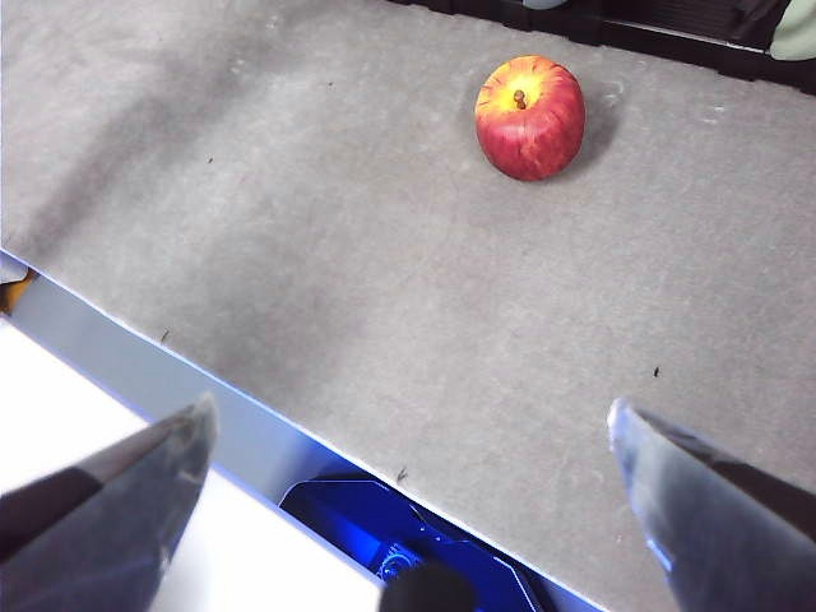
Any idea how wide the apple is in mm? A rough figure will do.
The apple has a width of 68 mm.

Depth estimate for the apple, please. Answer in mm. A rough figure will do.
The apple lies at roughly 347 mm from the camera.

